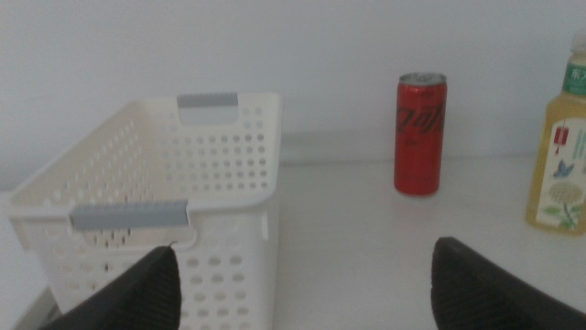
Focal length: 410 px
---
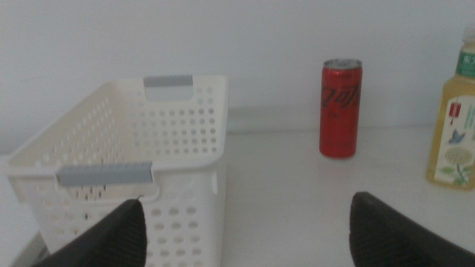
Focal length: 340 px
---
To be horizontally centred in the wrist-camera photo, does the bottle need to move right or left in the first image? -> left
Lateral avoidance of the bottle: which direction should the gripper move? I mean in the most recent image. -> left
